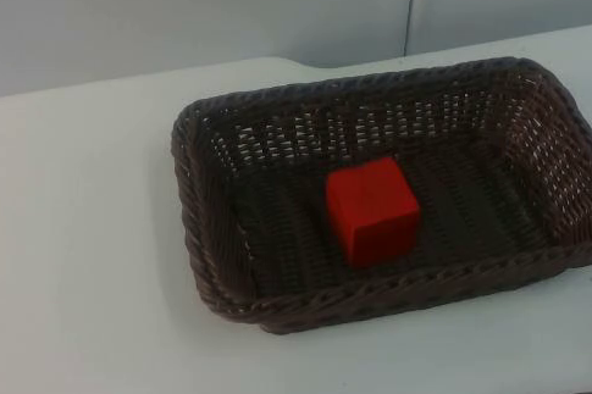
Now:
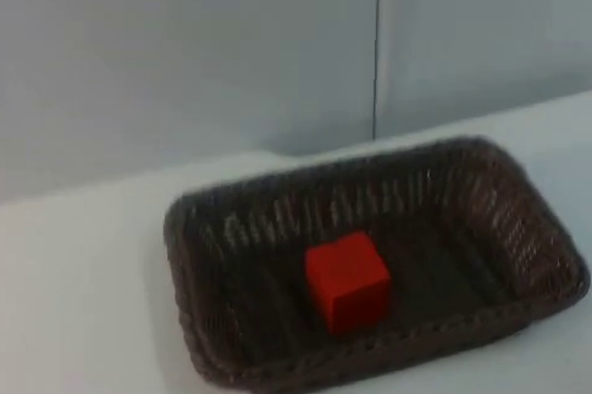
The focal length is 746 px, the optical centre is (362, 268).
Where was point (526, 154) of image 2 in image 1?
[572, 81]
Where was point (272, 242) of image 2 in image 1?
[290, 159]
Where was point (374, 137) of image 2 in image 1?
[405, 51]
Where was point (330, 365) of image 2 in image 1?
[348, 302]
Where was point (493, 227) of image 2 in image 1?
[533, 160]
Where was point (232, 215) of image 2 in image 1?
[248, 126]
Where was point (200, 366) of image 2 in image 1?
[206, 294]
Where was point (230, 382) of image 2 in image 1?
[238, 314]
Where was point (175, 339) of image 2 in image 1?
[180, 260]
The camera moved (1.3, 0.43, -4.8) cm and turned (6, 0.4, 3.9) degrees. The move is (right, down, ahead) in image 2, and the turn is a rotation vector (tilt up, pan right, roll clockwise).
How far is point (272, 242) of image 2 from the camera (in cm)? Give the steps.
In image 1: (290, 159)
Lens distortion: small
Corrected for the turn = (290, 159) rotated by (-6, -0.4, -3.9) degrees = (281, 243)
Disparity in x = 281 - 272 = 9 px, too small to triangulate
Depth by eye: about 63.1 cm
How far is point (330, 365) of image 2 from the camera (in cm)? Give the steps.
In image 1: (348, 302)
Lens distortion: small
Corrected for the turn = (348, 302) rotated by (-6, -0.4, -3.9) degrees = (348, 382)
Disparity in x = 348 - 330 = 18 px
Pixels from centre = 348 - 362 = -14 px
Depth = (focal length * move right - pixels from centre * move ahead) / disparity = (746 * 1.3 - (-14) * (-4.8)) / 18 = (969.8 - 67.2) / 18 = 902.6 / 18 = 50.1 cm
